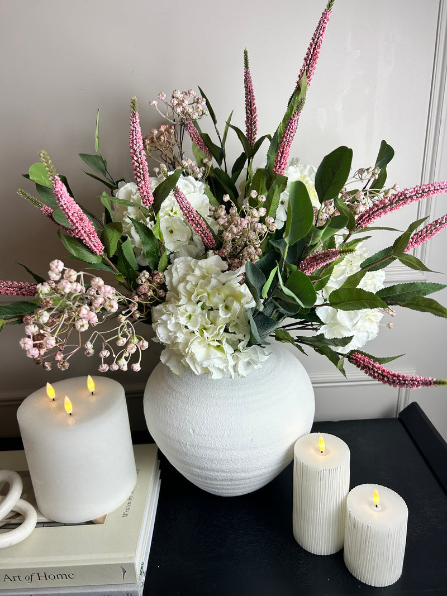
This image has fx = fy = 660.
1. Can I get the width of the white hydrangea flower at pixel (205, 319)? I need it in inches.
approx. 6.0 in
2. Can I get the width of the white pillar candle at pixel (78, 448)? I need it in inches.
approx. 5.6 in
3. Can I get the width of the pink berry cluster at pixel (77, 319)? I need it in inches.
approx. 5.6 in
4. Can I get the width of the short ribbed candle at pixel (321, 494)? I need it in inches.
approx. 2.8 in
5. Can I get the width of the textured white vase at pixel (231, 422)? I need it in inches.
approx. 8.7 in
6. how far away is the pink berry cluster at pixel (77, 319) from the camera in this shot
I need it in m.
approx. 0.738 m
